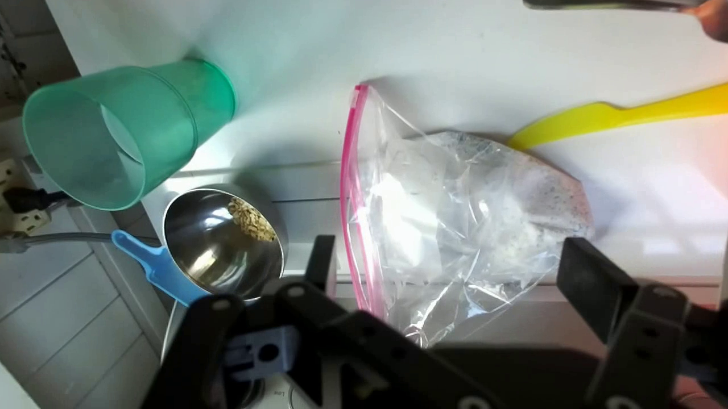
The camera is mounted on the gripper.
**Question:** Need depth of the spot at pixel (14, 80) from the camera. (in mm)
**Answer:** 507 millimeters, roughly.

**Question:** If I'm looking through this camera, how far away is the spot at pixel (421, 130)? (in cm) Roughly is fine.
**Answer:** Roughly 36 centimeters from the viewpoint.

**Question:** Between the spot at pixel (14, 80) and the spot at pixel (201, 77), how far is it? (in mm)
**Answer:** About 340 millimeters.

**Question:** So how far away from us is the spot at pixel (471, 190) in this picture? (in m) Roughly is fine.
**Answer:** Depth: 0.34 meters.

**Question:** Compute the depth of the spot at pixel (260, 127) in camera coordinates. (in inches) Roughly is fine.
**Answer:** Looks like 15 inches.

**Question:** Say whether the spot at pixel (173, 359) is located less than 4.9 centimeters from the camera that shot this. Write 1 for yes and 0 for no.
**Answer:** 0

